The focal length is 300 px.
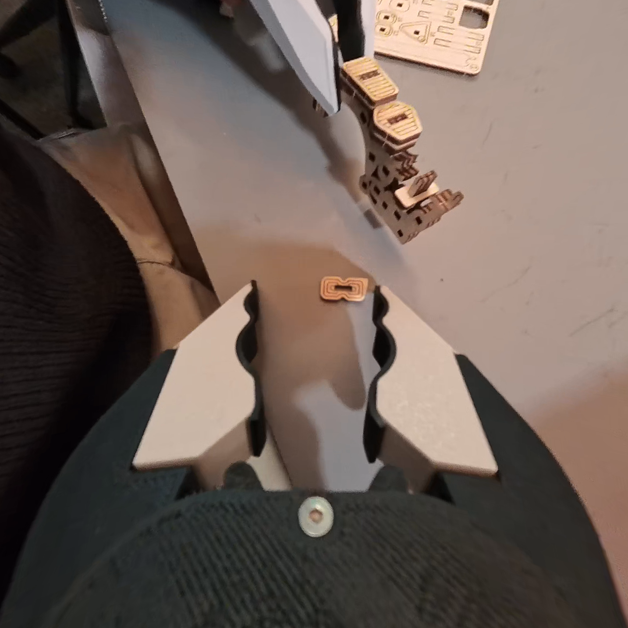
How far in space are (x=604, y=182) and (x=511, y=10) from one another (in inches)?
4.98

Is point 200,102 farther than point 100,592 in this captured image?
Yes

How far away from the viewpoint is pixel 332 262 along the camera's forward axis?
16.0cm

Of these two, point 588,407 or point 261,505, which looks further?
point 588,407

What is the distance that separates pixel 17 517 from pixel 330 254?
19.2 centimetres

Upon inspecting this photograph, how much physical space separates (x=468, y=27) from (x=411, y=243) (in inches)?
5.92

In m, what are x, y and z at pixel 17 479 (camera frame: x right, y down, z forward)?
(-0.133, 0.074, 0.135)

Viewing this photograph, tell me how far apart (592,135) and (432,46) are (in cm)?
10.7

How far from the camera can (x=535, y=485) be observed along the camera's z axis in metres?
0.06

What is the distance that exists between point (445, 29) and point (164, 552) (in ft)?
0.89

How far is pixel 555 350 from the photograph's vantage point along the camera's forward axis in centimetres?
14.8

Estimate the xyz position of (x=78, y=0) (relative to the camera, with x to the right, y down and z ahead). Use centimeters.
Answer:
(-14.8, -19.7, 18.6)

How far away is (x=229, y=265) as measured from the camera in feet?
0.53

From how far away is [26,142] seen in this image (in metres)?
0.22

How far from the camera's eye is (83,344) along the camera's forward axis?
0.522 ft

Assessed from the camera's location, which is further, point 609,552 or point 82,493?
point 609,552

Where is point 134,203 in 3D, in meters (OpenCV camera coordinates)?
(-0.153, -0.094, 0.253)

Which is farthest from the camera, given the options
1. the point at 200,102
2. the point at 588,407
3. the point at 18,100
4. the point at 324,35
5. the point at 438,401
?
the point at 18,100

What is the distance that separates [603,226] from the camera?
0.520ft

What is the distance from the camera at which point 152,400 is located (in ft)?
0.25

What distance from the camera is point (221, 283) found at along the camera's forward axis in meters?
0.16

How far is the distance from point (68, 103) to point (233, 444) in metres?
1.33

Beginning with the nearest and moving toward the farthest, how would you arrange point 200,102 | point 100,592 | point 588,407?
point 100,592, point 588,407, point 200,102
